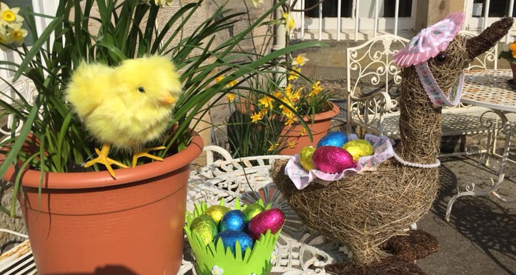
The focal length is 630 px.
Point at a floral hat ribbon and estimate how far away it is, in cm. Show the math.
Pixel: (431, 50)
Edge pixels: (434, 105), (435, 23)
Span in the image = sqrt((435 - 434)^2 + (105 - 23)^2) = 82 px
Physical span: about 12.4 cm
Distance = focal length * physical span / span in the image = 630 * 12.4 / 82 = 95.3 cm
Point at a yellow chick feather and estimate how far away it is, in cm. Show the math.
Pixel: (126, 100)
Edge pixels: (72, 106), (180, 91)
Span in the image = sqrt((180 - 72)^2 + (106 - 91)^2) = 109 px
Physical span: about 14.1 cm
Distance = focal length * physical span / span in the image = 630 * 14.1 / 109 = 81.5 cm
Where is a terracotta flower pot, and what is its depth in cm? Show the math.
Pixel: (314, 129)
Edge pixels: (280, 153), (338, 109)
Span in the image = sqrt((338 - 280)^2 + (153 - 109)^2) = 73 px
Physical span: about 22.8 cm
Distance = focal length * physical span / span in the image = 630 * 22.8 / 73 = 196.8 cm
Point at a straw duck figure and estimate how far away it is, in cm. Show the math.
Pixel: (416, 149)
Edge pixels: (344, 272), (503, 18)
Span in the image = sqrt((503 - 344)^2 + (272 - 18)^2) = 300 px
Physical span: about 46.4 cm
Distance = focal length * physical span / span in the image = 630 * 46.4 / 300 = 97.4 cm
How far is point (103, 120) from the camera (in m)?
0.81
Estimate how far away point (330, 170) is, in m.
0.98
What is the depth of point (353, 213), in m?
0.97
